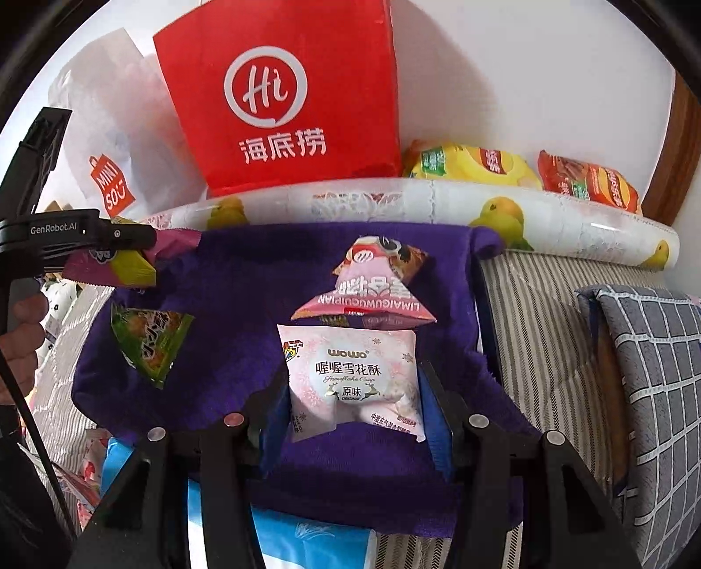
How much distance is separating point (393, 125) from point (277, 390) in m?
0.224

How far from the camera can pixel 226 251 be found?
24.8 cm

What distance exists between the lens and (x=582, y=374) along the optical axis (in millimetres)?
140

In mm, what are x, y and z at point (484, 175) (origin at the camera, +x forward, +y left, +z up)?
(243, -138, 116)

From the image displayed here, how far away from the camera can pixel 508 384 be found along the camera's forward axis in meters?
0.153

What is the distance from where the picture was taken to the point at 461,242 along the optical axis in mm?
186

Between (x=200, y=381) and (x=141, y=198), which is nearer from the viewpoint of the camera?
(x=200, y=381)

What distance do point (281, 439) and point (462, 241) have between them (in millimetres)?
172

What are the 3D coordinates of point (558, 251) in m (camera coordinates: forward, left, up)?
(0.203, -0.197, 0.034)

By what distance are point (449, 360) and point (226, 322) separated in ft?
0.567

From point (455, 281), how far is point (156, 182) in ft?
1.147

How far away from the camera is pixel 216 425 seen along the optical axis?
69mm

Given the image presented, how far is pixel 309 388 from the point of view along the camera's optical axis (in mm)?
94

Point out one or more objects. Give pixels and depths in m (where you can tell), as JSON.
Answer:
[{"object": "pink triangular packet", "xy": [373, 284], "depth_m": 0.148}, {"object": "grey checked cushion", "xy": [652, 364]}, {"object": "purple cloth", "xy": [236, 284], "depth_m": 0.232}, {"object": "red paper bag", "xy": [280, 94], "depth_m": 0.192}, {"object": "green packet", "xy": [147, 342], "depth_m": 0.173}]

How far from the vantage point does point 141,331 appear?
0.170 metres

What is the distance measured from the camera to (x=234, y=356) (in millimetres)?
185

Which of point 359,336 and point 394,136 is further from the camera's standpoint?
point 394,136

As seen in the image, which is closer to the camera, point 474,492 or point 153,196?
point 474,492
